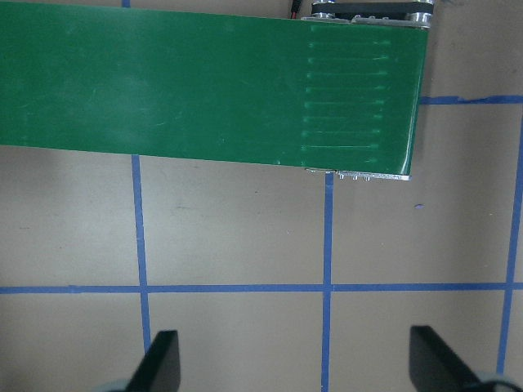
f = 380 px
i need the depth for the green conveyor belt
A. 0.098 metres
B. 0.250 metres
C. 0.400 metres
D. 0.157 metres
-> C
